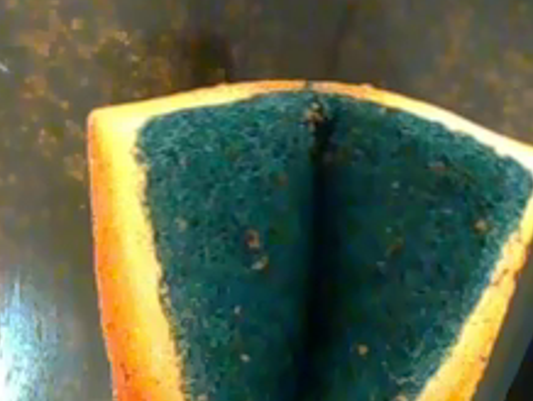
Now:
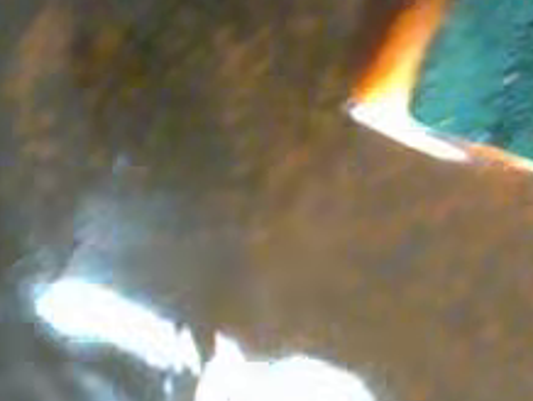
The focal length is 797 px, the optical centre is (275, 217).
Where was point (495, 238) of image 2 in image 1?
out of view
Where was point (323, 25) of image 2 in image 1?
hidden
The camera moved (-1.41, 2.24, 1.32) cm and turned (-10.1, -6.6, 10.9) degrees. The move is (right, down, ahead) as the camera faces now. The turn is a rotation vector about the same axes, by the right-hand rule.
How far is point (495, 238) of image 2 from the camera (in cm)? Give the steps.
Same point in image 1: out of view, so can't triangulate
Estimated depth ≈ 19.6 cm
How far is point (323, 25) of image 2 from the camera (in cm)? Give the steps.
Same point in image 1: hidden, so can't triangulate
Estimated depth ≈ 17.6 cm
